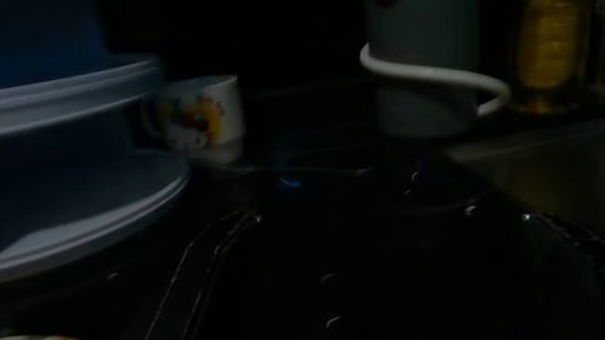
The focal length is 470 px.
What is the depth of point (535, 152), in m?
0.482
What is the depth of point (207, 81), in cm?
45.5
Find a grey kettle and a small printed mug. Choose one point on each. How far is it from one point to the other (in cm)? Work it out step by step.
Grey kettle: at (418, 16), depth ≈ 41.8 cm
Small printed mug: at (202, 117), depth ≈ 42.9 cm
Difference across the image ≈ 21.8 cm
Depth difference = 42.9 - 41.8 = 1.1 cm
Straight-line distance = √(difference across the image² + depth difference²) = √(21.8² + 1.1²) = 21.8 cm
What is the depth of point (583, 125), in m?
0.503
